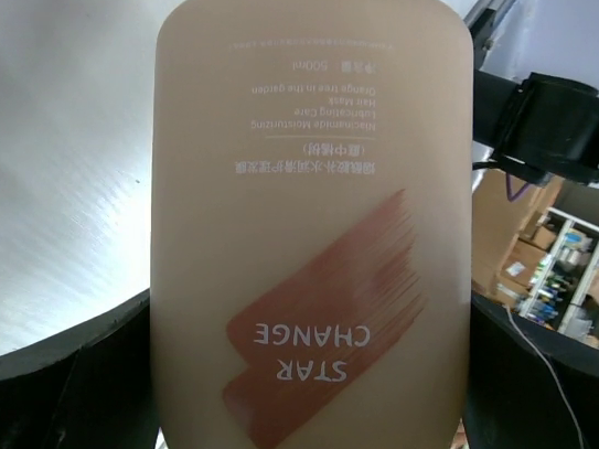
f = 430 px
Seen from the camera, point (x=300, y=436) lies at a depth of 88 mm.
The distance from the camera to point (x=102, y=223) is 164 mm.
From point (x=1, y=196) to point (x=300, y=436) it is 110 mm.
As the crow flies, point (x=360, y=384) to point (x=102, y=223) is 120 mm.
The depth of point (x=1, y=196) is 129 mm.
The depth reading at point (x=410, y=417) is 91 mm.
